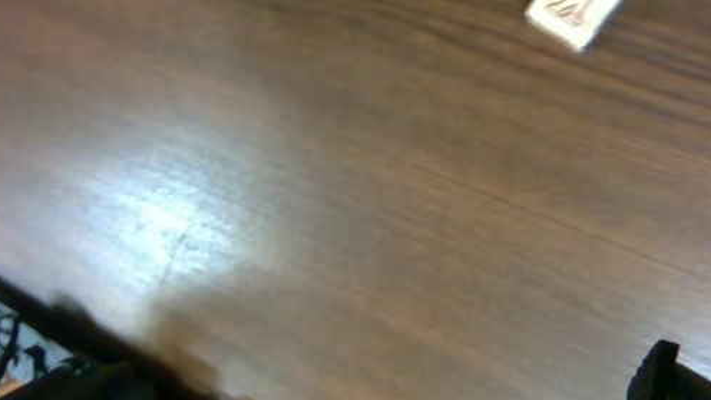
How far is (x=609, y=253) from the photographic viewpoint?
0.800 feet

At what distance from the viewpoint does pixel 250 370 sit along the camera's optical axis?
36.4cm

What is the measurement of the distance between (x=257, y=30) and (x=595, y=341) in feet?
0.914

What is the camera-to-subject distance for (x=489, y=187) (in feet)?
0.865

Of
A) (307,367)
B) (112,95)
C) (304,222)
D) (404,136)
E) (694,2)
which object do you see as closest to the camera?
(694,2)

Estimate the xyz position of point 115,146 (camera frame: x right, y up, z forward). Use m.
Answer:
(-0.191, 0.042, 0.376)

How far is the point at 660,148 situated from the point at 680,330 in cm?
9.7

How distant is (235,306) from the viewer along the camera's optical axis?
0.357 meters

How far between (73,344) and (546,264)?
422 mm

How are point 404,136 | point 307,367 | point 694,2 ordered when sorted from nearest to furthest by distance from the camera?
point 694,2
point 404,136
point 307,367

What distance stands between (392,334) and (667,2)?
23.7 cm

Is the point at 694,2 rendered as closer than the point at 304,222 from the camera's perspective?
Yes

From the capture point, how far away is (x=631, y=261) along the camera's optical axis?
24.0cm

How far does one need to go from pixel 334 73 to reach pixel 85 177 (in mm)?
247

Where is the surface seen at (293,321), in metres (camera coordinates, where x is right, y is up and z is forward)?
(-0.045, -0.089, 0.337)

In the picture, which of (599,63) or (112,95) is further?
(112,95)

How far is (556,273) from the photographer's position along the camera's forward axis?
257 millimetres

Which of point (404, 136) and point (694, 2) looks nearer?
point (694, 2)

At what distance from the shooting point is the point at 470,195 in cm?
26.9

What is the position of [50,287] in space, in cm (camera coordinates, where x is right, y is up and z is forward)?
(-29.1, -8.4, 44.5)

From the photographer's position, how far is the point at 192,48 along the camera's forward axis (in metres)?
0.328

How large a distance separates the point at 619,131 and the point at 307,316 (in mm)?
228

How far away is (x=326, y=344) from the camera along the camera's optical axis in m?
0.329
